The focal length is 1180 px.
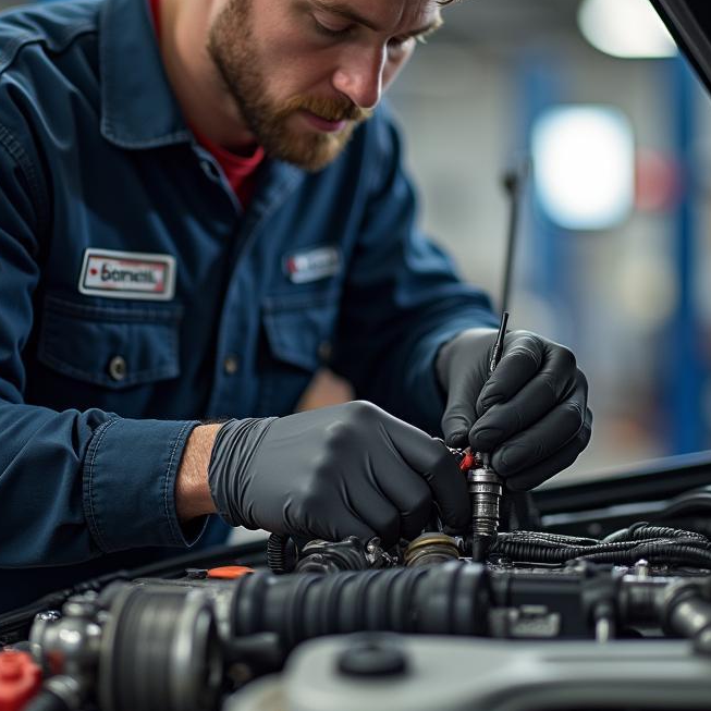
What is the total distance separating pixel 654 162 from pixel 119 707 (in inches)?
454

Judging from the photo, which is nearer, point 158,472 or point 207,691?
point 207,691

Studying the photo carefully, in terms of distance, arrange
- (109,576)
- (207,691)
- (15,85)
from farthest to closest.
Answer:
(15,85) > (109,576) > (207,691)

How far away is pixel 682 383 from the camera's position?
567 centimetres

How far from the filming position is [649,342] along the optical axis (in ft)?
39.4

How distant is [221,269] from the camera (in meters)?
1.54

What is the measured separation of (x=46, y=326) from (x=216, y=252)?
26 cm

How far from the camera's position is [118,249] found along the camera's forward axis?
1413 mm

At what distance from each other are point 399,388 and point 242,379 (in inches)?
9.3

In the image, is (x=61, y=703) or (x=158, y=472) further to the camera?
(x=158, y=472)

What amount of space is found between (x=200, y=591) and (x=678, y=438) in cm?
509

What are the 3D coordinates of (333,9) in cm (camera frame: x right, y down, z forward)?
(-2, -39, 131)

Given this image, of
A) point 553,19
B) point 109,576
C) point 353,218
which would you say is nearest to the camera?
point 109,576

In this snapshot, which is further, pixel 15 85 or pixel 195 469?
pixel 15 85

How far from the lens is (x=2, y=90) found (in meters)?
1.29

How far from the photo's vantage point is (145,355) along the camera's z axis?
144cm

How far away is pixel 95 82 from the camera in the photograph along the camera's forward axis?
4.72ft

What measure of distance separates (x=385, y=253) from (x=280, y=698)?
1.20 m

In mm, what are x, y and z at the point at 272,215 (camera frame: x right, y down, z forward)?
(-112, -191, 1598)

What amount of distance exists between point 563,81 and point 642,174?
1.36m

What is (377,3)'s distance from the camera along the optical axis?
1316 millimetres

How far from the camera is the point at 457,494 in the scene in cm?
111

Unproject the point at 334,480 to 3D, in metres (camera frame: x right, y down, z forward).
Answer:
(-0.02, 0.11, 1.03)
